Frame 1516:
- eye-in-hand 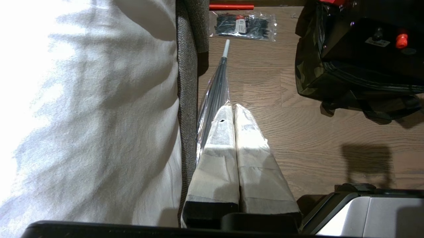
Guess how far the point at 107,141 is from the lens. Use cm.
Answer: The point at 107,141 appears at a camera distance of 14.8 centimeters.
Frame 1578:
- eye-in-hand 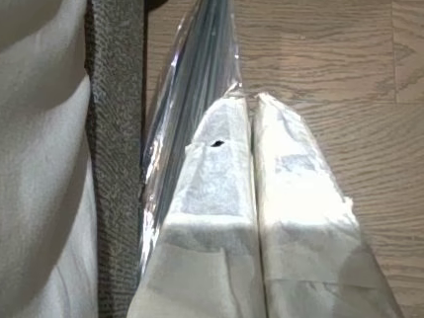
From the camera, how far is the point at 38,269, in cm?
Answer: Measured from the camera, the point at 38,269 is 25.0 centimeters away.
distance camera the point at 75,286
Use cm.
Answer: The point at 75,286 appears at a camera distance of 29.2 centimeters.
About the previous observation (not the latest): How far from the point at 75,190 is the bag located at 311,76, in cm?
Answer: The bag located at 311,76 and the point at 75,190 sit about 62.3 centimeters from each other.
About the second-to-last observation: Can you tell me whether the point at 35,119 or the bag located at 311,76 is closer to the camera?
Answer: Comparing the point at 35,119 and the bag located at 311,76, the smaller distance from the camera belongs to the point at 35,119.
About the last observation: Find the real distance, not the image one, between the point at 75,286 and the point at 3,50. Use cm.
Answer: The distance of the point at 75,286 from the point at 3,50 is about 11.9 centimeters.
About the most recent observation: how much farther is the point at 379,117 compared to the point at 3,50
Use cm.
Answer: Subtracting the depth of the point at 3,50 from that of the point at 379,117 gives 45.5 centimeters.
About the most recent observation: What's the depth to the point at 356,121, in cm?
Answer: The scene depth at the point at 356,121 is 67.8 centimeters.
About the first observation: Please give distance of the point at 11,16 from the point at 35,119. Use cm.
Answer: Measured in 3D, the distance from the point at 11,16 to the point at 35,119 is 5.9 centimeters.
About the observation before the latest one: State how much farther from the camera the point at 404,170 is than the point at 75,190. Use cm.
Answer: The additional distance from the camera to the point at 404,170, beyond the point at 75,190, is 49.0 centimeters.
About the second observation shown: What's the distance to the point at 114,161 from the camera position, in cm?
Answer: The point at 114,161 lies at roughly 41.5 centimeters from the camera.
